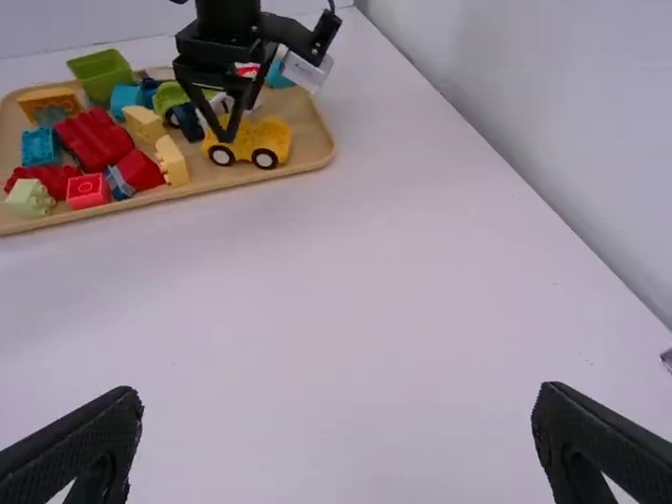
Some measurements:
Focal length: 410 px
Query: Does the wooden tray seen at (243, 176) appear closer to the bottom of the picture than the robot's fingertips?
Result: No.
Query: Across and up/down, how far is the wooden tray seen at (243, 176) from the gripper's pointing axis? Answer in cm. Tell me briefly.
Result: Go 10.3 centimetres to the left and 4.3 centimetres down.
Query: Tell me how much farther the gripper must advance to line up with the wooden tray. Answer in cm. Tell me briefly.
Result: 36.3 centimetres or so.
